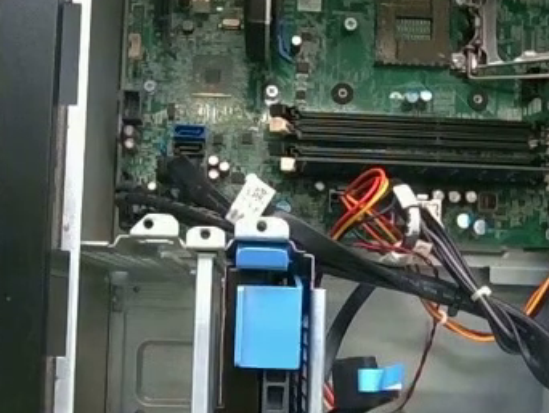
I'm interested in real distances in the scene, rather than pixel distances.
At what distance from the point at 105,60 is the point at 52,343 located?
0.562 feet

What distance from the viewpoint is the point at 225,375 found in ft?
0.661

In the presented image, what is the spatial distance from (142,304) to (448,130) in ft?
0.632

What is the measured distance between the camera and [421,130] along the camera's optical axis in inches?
13.80

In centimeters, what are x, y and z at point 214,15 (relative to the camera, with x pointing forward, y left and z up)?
(36.4, 3.3, 10.4)

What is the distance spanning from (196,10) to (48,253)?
20.8cm

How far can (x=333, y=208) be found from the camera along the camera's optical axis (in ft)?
1.134

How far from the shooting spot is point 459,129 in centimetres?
35.2

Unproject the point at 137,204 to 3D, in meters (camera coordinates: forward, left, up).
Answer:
(0.303, 0.065, 0.000)

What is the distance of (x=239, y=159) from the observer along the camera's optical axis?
351 millimetres

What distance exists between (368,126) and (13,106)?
203 millimetres

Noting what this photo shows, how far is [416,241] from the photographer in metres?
0.292

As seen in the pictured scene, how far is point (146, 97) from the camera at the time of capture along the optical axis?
1.161ft

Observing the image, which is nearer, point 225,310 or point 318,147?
point 225,310

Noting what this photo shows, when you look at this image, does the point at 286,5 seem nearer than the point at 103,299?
No

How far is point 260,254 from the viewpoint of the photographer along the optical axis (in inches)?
7.79

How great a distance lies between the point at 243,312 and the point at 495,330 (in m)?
0.145

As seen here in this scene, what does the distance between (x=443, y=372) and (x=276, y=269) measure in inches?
7.77

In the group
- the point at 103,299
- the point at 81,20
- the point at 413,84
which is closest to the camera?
the point at 81,20

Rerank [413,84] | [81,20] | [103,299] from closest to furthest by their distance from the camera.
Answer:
[81,20] → [103,299] → [413,84]

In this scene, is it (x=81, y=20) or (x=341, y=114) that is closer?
(x=81, y=20)

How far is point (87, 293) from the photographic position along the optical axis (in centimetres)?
29.6

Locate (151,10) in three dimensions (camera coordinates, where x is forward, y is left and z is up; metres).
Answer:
(0.362, 0.067, 0.106)
